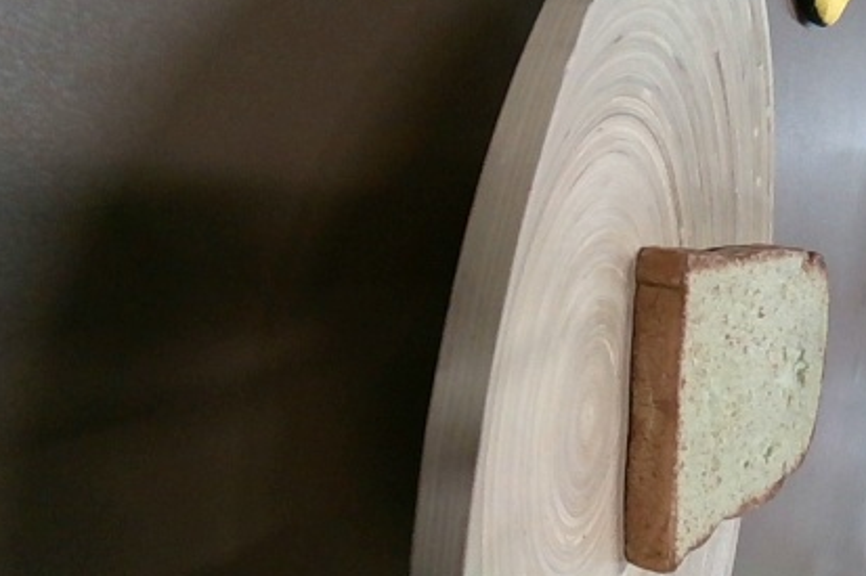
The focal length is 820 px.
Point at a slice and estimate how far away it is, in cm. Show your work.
Pixel: (728, 394)
Edges: (719, 526), (734, 245)
Apparent size = √((734 − 719)² + (526 − 245)²) = 281 px
Actual size ≈ 10.9 cm
Depth = focal length × actual size / apparent size = 820 × 10.9 / 281 = 31.8 cm
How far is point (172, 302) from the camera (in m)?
0.147
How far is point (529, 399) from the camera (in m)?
0.214
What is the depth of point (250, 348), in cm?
16.3
